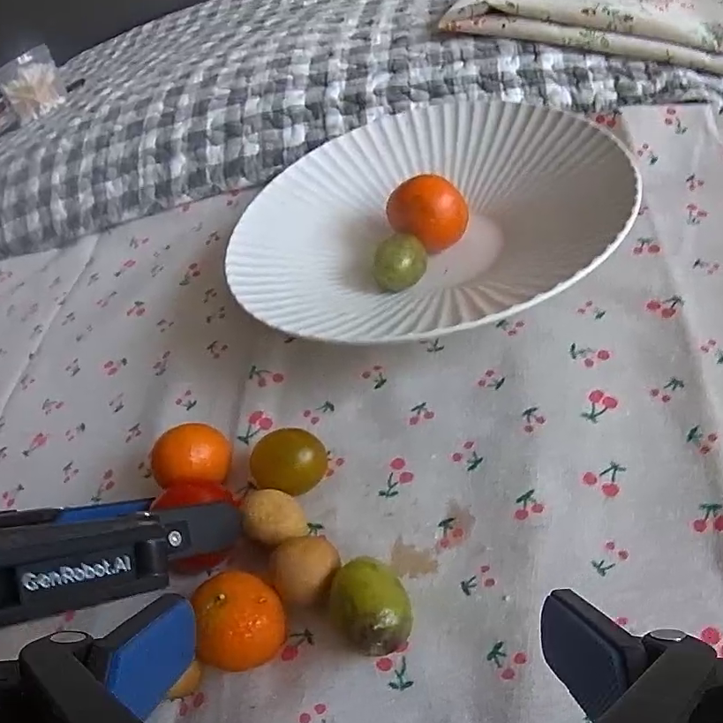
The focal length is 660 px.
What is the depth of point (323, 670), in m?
0.23
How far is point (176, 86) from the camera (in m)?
0.49
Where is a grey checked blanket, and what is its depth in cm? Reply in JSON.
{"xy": [212, 97], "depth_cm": 45.8}
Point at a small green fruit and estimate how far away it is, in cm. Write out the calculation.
Location: (401, 262)
Endpoints: (374, 277), (424, 247)
Size in the image = sqrt((424 - 374)**2 + (277 - 247)**2) = 58 px
True size ~ 2.9 cm
Depth = focal length * true size / size in the image = 660 * 2.9 / 58 = 33.0 cm
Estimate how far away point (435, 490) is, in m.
0.26
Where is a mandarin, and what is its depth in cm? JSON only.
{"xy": [426, 212], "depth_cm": 32.2}
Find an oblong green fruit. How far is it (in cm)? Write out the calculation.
Location: (370, 604)
Endpoints: (347, 561), (392, 652)
Size in the image = sqrt((392 - 347)**2 + (652 - 561)**2) = 102 px
True size ~ 3.5 cm
Depth = focal length * true size / size in the image = 660 * 3.5 / 102 = 22.6 cm
